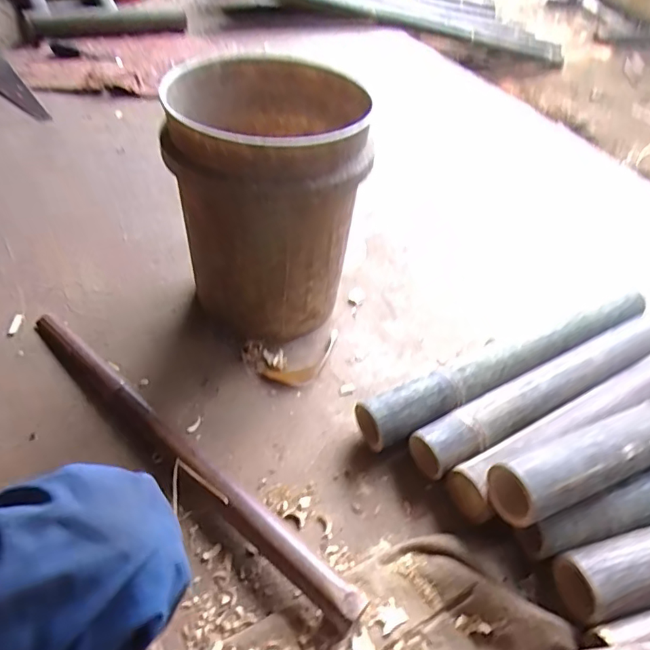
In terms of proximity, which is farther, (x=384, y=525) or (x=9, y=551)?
(x=384, y=525)

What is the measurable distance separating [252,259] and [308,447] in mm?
295

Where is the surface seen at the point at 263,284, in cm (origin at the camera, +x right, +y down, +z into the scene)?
(-9.5, -6.3, 80.0)

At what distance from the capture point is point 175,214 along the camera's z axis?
3.633 ft

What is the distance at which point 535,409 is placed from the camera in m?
0.77

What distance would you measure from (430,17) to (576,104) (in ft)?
2.28

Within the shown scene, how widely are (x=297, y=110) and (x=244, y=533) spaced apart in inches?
25.51

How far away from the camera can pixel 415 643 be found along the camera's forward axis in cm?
59.6

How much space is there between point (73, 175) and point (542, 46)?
206.6 centimetres

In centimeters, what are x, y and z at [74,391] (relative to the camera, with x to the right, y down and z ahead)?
(-38.6, 10.2, 79.5)

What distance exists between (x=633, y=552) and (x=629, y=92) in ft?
7.34

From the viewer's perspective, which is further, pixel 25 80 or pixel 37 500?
pixel 25 80

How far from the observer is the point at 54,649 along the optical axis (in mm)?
330

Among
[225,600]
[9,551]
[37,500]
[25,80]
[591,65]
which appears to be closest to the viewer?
[9,551]

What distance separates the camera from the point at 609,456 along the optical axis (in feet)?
2.09

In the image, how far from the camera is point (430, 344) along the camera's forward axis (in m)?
0.91

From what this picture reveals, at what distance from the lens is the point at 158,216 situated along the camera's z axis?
112.0 centimetres

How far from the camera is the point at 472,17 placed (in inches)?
88.84

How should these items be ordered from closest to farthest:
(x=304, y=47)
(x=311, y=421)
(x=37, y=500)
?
(x=37, y=500) → (x=311, y=421) → (x=304, y=47)

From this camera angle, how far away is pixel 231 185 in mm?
698

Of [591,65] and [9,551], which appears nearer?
[9,551]

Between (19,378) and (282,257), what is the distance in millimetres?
455

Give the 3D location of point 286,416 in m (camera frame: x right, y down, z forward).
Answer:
(-0.060, 0.140, 0.793)
